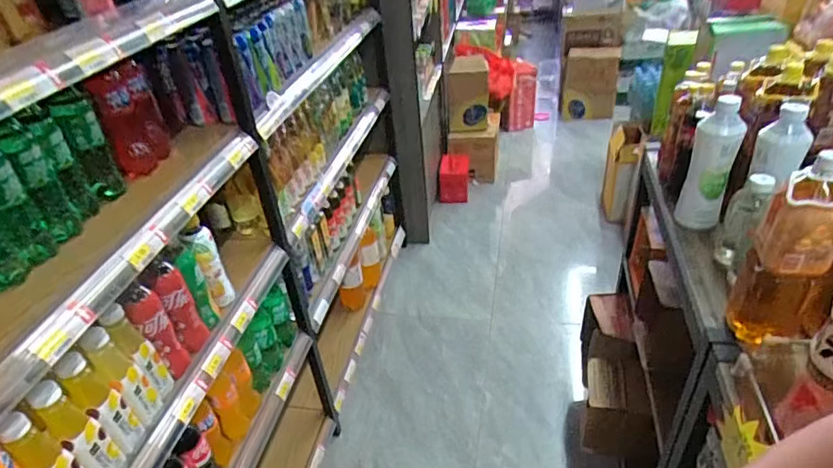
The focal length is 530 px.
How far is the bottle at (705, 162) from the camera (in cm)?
114.9
